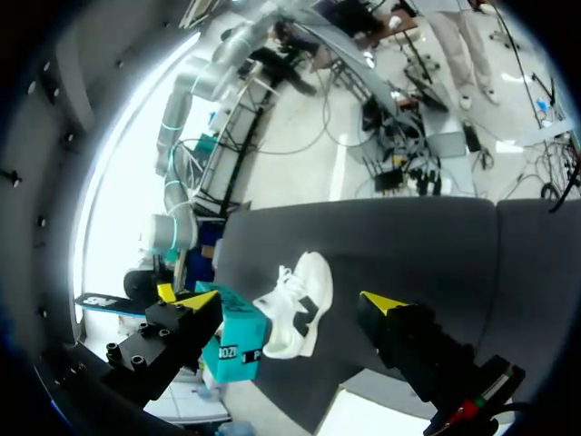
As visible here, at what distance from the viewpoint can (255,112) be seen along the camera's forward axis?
3.646 meters

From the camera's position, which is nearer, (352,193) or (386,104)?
(386,104)

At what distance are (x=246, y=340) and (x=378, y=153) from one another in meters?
1.227

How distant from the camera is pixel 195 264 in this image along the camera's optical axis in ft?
8.508

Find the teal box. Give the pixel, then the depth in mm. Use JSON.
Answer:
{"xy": [234, 343], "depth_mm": 503}

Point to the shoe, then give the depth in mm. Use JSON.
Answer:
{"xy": [295, 304], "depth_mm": 410}

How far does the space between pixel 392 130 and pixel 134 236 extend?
3.490 meters

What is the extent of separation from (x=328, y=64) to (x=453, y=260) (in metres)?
1.257

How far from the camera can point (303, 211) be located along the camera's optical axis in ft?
2.016

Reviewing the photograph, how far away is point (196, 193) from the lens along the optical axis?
2.627m

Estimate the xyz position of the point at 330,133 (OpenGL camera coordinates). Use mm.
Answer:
(422, 946, -1843)

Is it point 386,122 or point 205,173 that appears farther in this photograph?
point 205,173

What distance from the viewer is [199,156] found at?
259.8 cm

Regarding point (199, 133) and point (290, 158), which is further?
point (199, 133)

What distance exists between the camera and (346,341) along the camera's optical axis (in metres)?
0.367

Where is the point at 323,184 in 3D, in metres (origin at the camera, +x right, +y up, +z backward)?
(0.300, 0.346, -1.718)

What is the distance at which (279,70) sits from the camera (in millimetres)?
2019

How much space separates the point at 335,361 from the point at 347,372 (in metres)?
0.045

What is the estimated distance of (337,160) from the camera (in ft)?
5.319
